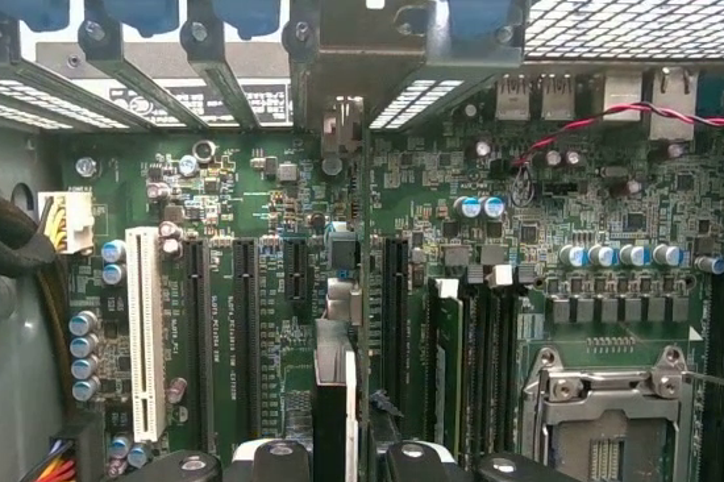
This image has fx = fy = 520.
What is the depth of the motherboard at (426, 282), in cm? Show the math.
True size: about 26.5 cm
Edge pixels: (91, 253), (708, 307)
Size in the image = sqrt((708 - 91)^2 + (307 - 253)^2) = 619 px
Distance from the camera = focal length * true size / size in the image = 520 * 26.5 / 619 = 22.3 cm
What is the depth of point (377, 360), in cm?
22.0
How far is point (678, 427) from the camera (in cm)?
22.6
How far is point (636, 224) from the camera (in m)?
0.22
